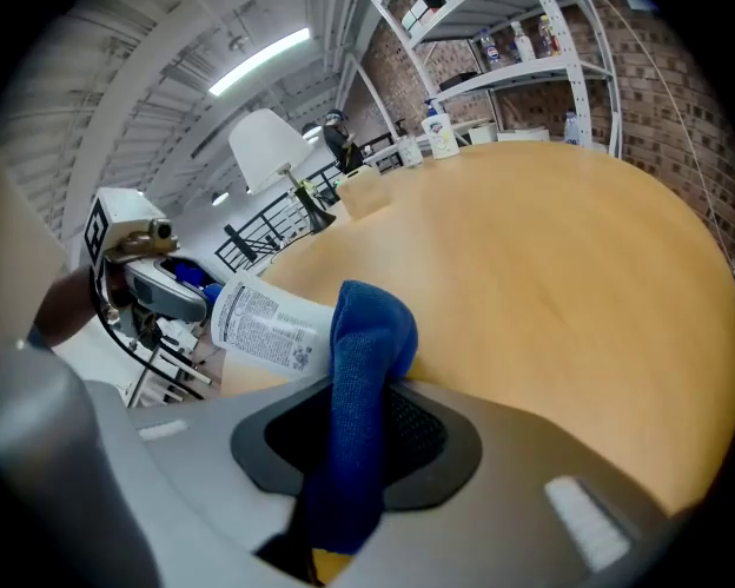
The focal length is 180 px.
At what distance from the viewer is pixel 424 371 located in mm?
122

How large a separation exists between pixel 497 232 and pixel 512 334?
127mm

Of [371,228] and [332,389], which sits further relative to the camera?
[371,228]

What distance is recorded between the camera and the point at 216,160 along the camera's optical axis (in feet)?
8.485

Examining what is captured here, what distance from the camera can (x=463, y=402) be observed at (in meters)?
0.062

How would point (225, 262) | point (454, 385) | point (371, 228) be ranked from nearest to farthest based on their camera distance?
point (454, 385)
point (371, 228)
point (225, 262)

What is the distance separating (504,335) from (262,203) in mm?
4878

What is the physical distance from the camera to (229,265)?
3397 millimetres

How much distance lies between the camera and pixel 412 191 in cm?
37.7

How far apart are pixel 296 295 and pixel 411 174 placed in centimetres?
49.3

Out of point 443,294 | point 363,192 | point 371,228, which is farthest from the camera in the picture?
point 363,192

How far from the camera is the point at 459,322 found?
5.25 inches

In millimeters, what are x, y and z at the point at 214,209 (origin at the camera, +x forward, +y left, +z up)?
(3245, 3701, 2057)

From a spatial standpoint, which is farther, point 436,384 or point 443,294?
point 443,294

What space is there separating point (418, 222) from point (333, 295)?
6.88 inches

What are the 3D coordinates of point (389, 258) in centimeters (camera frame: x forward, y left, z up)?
(23.7, -3.0, 4.8)

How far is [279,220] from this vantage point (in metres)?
3.107

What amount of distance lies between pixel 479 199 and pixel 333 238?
0.301 meters

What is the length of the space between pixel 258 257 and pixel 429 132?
4.023m

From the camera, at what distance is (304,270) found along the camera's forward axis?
13.78 inches

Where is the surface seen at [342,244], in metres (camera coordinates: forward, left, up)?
(0.348, 0.051, 0.100)

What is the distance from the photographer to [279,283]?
1.224ft

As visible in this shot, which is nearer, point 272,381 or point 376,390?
point 376,390
